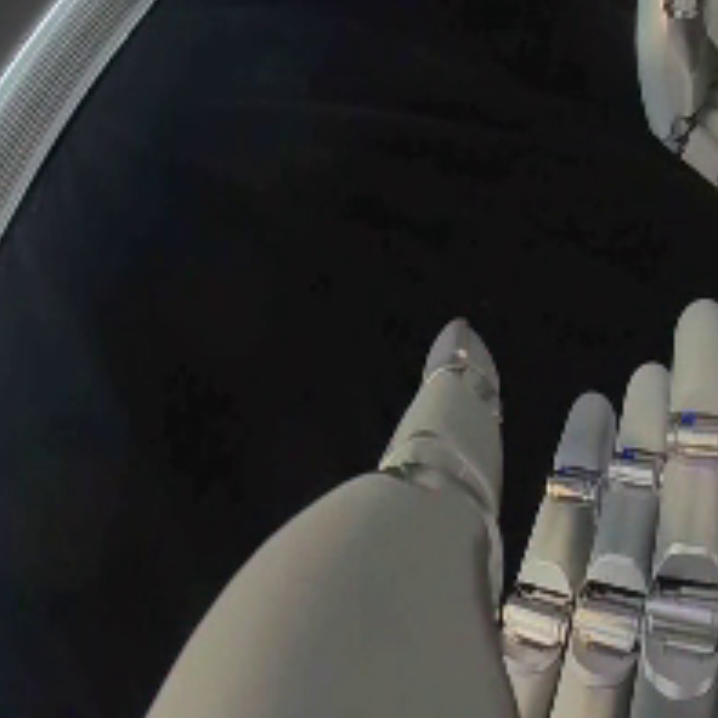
**Under 40 cm from the camera, the point at (614, 351)?
[A] Yes
[B] No**
[B] No

**I'd like the distance from the camera to the point at (625, 329).
[A] 16.1 cm
[B] 25.2 cm
[C] 39.4 cm
[D] 61.5 cm**
[D] 61.5 cm

**More than 100 cm between the camera and the point at (402, 395)?
[A] Yes
[B] No**
[B] No

**Which of the two, the point at (154, 289) or the point at (253, 435), is further from the camera?
[A] the point at (154, 289)
[B] the point at (253, 435)**
[A] the point at (154, 289)

**What's the range from the camera to the point at (307, 439)?
[A] 67.4 cm
[B] 280.0 cm
[C] 570.6 cm
[D] 137.4 cm**
[A] 67.4 cm

**Tell me the distance between the camera and the point at (606, 351).
[A] 61.2 cm
[B] 36.6 cm
[C] 21.9 cm
[D] 102.3 cm**
[A] 61.2 cm

